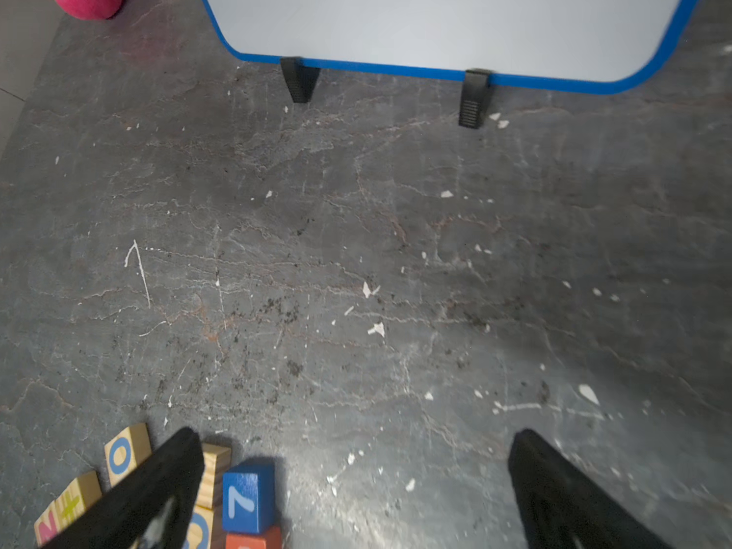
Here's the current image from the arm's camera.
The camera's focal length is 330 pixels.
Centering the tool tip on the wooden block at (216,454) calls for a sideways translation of 9.6 cm left.
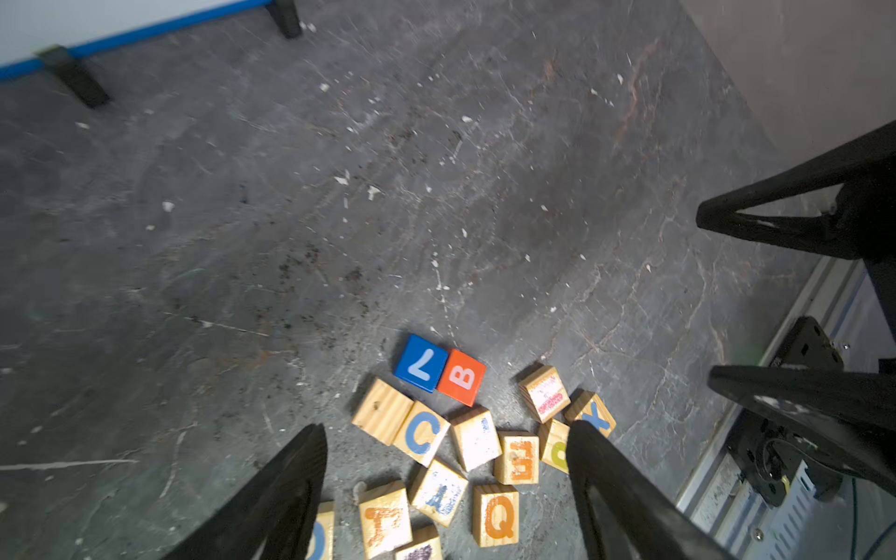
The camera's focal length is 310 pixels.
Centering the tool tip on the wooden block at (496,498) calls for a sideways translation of 3.4 cm right.
